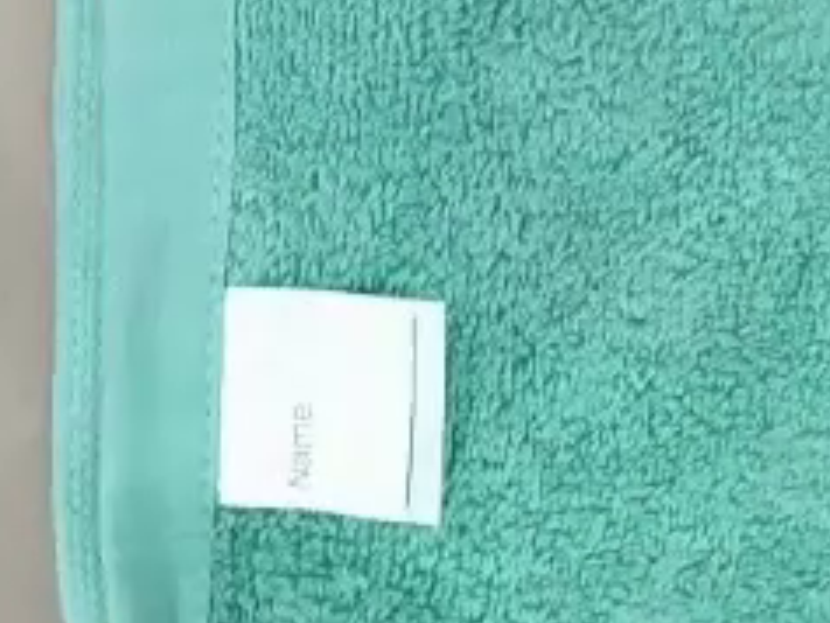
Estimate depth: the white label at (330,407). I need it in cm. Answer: approximately 18.2 cm
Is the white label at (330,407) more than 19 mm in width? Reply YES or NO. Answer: YES
